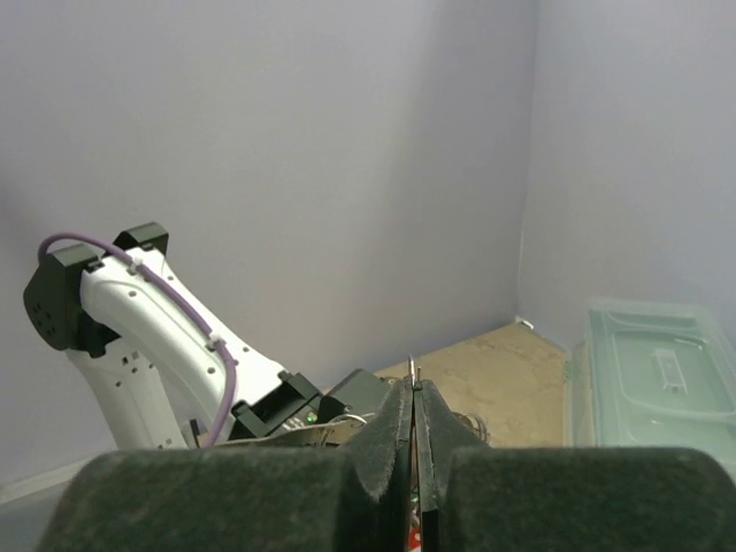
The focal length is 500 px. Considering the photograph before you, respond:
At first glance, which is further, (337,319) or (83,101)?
(337,319)

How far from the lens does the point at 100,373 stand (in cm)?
48.6

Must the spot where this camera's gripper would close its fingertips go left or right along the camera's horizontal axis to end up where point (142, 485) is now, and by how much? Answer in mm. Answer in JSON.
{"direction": "left", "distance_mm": 28}

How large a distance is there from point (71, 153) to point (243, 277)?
29.2 centimetres

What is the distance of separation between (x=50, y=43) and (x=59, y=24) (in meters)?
0.025

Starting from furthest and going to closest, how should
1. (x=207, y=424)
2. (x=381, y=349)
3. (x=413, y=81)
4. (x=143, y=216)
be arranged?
(x=381, y=349)
(x=413, y=81)
(x=143, y=216)
(x=207, y=424)

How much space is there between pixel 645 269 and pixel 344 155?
0.559 metres

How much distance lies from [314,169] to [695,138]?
59.6 centimetres

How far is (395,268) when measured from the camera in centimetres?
98.4

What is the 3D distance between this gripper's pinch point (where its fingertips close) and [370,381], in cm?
19.7

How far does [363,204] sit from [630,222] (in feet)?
1.555

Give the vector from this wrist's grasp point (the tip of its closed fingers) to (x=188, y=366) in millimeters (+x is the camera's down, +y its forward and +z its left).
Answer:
(32, 255, 151)

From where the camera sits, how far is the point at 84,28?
65.8 centimetres

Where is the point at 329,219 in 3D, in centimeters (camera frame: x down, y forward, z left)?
(-10.0, 89.0, 6.5)

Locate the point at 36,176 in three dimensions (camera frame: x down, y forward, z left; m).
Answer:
(-0.129, 0.689, 0.426)

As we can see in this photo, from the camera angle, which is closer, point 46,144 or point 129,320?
point 129,320

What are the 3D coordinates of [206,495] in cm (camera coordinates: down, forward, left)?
(1.4, 3.4, 1.1)

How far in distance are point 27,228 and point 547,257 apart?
35.46 inches

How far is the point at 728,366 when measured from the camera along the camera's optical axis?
0.584 m

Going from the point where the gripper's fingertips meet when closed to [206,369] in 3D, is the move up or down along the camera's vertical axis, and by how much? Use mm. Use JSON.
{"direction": "down", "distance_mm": 34}

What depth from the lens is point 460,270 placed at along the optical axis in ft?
3.480

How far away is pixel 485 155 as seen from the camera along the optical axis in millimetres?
986

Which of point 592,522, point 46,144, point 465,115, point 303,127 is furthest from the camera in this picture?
point 465,115

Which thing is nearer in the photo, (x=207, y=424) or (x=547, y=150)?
(x=207, y=424)

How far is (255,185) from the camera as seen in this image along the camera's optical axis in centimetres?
81.4

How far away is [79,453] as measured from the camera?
840mm

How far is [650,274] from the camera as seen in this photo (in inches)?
32.23
